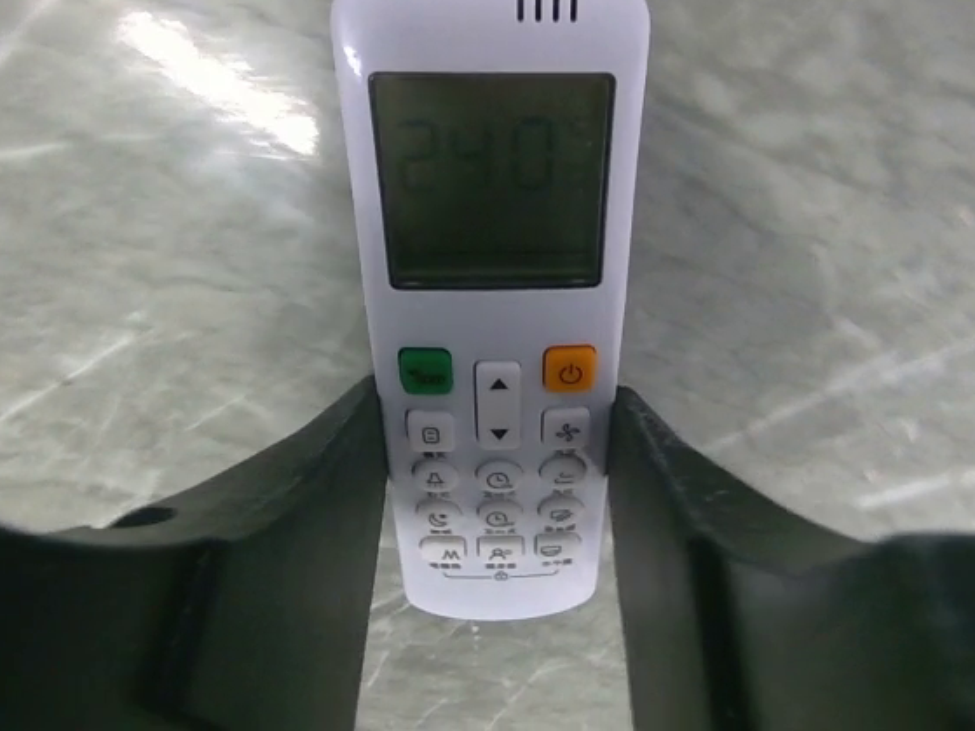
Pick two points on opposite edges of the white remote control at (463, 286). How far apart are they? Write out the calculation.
Actual span ≈ 4.5 cm
Opposite edges: (363, 286), (625, 286)
Apparent span = 625 − 363 = 262 px
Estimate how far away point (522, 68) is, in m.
0.10
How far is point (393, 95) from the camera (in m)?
0.10
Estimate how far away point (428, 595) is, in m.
0.15
